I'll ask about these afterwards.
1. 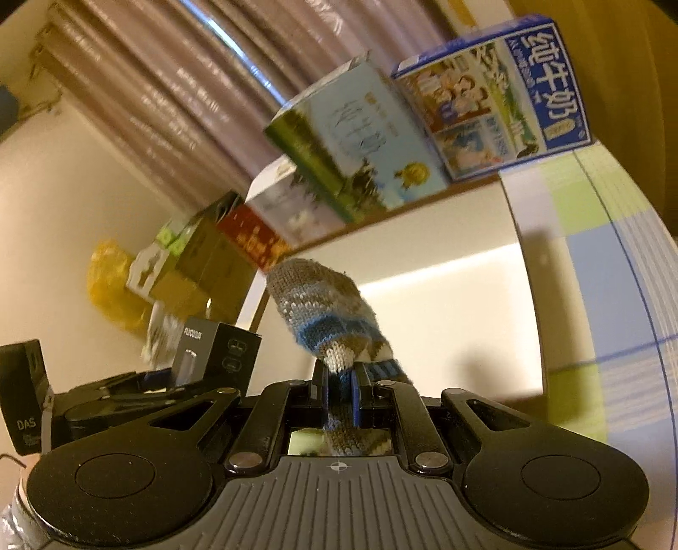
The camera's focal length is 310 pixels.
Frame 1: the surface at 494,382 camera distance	27.1 cm
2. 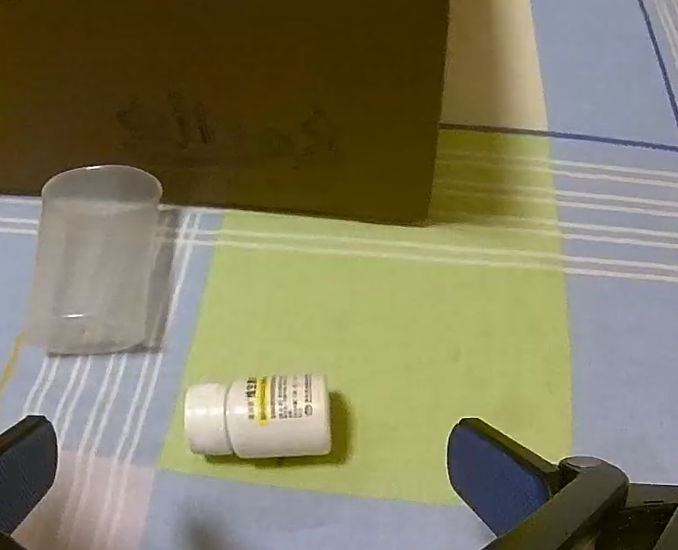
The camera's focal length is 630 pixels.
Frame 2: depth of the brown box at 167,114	22.2 cm
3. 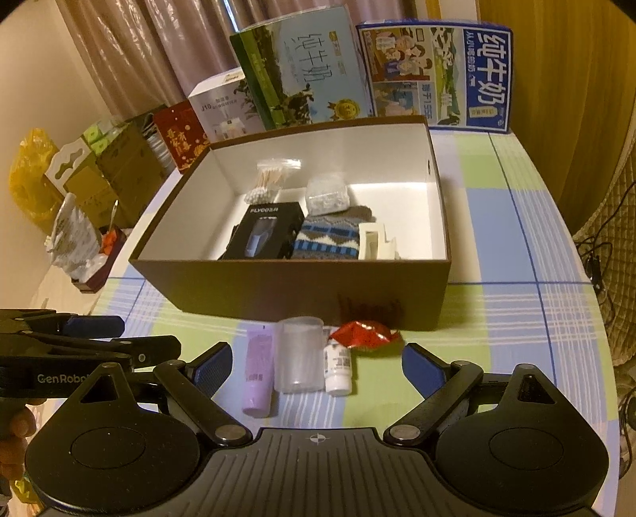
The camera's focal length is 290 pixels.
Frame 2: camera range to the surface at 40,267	24.5 cm
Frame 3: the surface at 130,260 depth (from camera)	29.2 cm
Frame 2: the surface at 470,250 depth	25.6 cm
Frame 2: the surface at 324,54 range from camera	19.0 cm
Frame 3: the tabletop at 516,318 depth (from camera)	26.5 cm
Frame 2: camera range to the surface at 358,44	18.5 cm
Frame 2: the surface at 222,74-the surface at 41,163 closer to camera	the surface at 222,74
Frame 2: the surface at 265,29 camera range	18.3 cm
